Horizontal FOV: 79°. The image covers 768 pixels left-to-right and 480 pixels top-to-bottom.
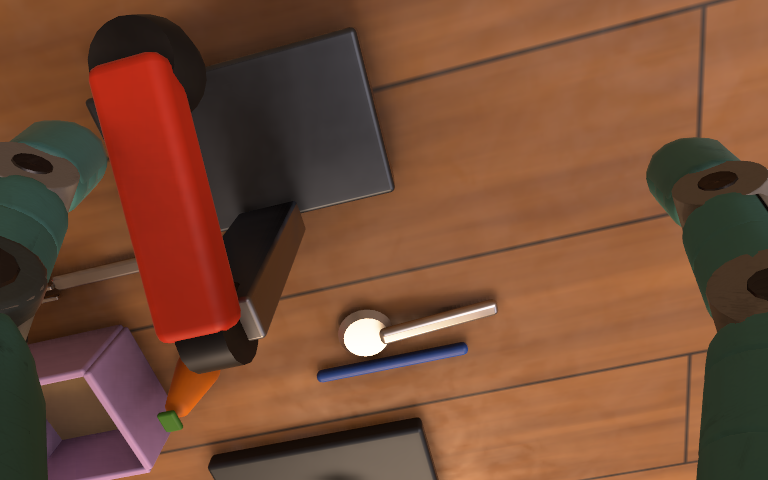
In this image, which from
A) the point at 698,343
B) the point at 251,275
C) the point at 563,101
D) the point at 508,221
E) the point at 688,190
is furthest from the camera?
the point at 698,343

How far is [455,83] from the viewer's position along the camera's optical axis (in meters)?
0.265

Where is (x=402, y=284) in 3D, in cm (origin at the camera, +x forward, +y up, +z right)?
(32.1, -3.1, 1.3)

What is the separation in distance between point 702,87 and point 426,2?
0.544 feet

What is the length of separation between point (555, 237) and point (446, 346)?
0.357ft

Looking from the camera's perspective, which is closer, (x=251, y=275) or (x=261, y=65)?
(x=251, y=275)

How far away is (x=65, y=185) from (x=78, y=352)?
0.827 ft

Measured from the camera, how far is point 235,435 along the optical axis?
15.01 inches

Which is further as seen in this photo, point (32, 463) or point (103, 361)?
point (103, 361)

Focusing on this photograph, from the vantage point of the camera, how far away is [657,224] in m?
0.302

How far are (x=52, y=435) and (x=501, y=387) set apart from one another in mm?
357

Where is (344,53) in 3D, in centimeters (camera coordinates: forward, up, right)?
(23.6, 9.5, -2.0)

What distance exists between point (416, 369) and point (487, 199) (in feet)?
0.469

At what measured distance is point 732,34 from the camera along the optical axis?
0.255 meters

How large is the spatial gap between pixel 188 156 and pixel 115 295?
214 millimetres

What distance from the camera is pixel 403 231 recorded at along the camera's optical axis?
11.97 inches

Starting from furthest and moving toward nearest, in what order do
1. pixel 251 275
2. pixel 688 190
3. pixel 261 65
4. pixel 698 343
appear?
pixel 698 343 → pixel 261 65 → pixel 251 275 → pixel 688 190

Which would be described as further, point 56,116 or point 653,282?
point 653,282

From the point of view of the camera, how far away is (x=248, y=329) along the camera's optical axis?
17.9 cm

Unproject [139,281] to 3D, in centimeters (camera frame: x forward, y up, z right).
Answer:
(31.9, -2.9, -16.8)

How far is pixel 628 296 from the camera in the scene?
0.326 meters

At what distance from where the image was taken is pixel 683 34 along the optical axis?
0.254m

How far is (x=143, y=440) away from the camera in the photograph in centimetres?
32.4
